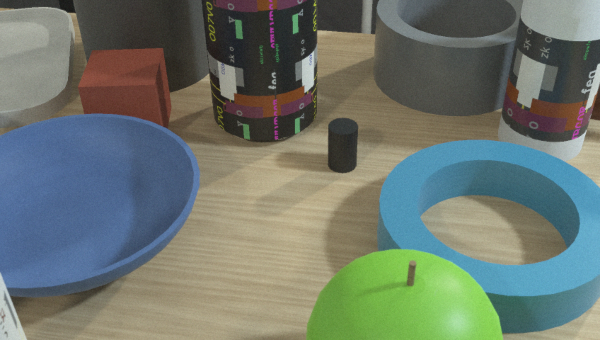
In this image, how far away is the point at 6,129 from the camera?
0.439m

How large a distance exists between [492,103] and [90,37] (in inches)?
10.17

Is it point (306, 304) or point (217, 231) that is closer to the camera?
point (306, 304)

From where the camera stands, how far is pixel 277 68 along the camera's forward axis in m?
0.388

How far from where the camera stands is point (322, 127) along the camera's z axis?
0.436m

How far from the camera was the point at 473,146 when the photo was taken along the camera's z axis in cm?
37.8

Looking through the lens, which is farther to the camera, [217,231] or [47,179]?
[47,179]

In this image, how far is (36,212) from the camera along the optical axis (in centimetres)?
37.2

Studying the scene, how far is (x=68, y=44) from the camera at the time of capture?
50.4 cm

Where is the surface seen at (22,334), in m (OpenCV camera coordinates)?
(-0.088, 0.052, 0.224)

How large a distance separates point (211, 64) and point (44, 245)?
0.443 feet

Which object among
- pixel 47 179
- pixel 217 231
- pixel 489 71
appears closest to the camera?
pixel 217 231

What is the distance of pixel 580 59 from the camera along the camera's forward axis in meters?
0.364

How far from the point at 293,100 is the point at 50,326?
17.8 cm

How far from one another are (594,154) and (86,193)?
28.9cm

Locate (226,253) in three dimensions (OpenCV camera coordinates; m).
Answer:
(-0.037, 0.042, 0.351)

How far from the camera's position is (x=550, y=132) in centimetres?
39.2
